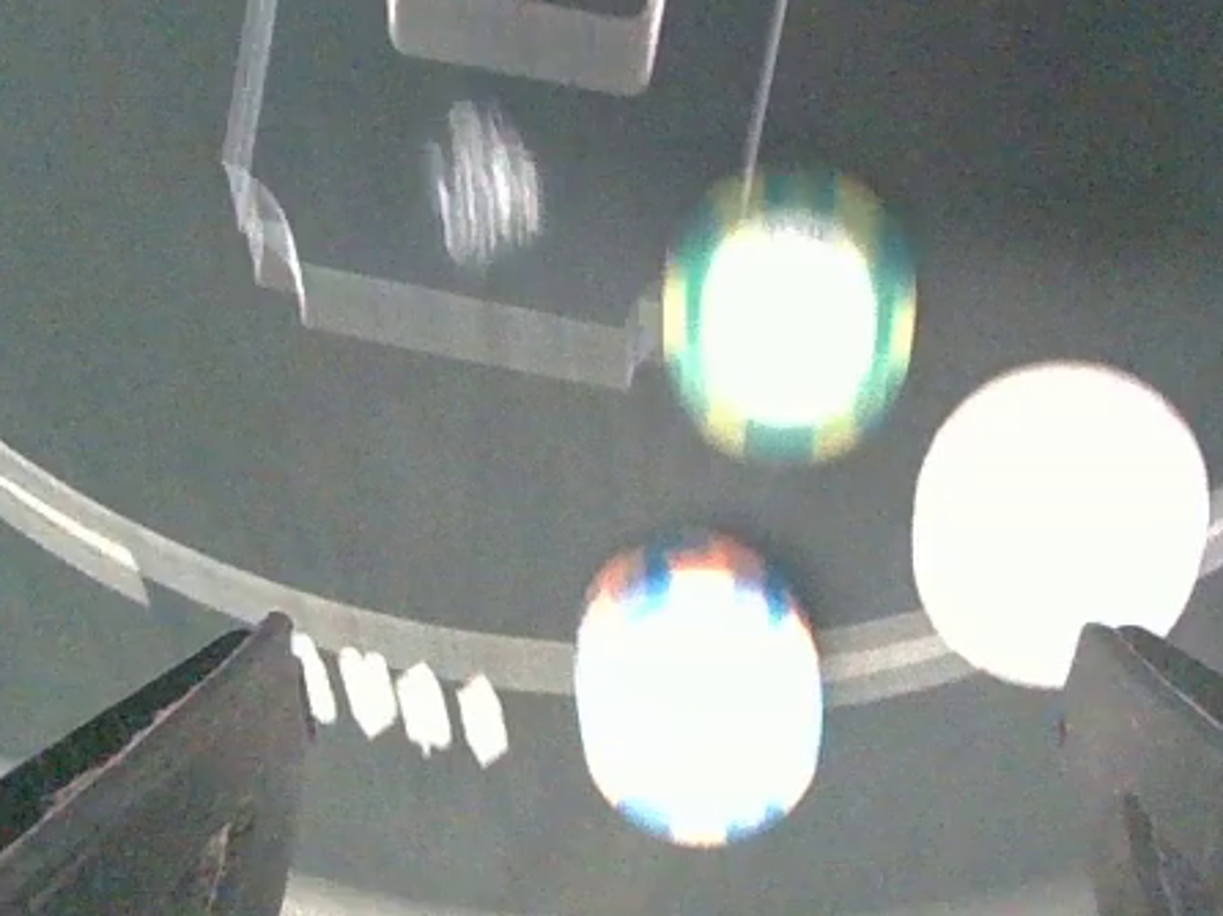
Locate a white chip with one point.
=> (697, 687)
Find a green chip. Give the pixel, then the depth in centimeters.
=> (785, 316), 17.2 cm
